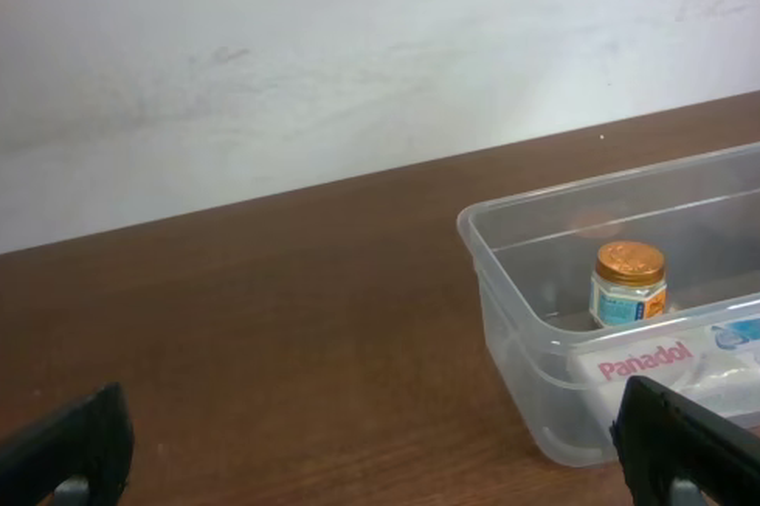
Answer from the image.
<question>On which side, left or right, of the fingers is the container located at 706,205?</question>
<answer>Right.</answer>
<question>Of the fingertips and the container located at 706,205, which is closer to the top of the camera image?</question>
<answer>The container located at 706,205.</answer>
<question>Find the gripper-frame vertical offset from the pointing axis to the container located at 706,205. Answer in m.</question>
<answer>Down: 0.061 m.</answer>
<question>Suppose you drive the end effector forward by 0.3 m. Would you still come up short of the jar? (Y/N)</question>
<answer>N.</answer>
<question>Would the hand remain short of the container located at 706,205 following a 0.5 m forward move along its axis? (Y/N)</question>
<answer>N.</answer>
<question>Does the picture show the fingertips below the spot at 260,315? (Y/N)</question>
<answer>Y.</answer>
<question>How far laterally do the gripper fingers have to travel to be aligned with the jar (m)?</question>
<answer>Right: 0.157 m.</answer>
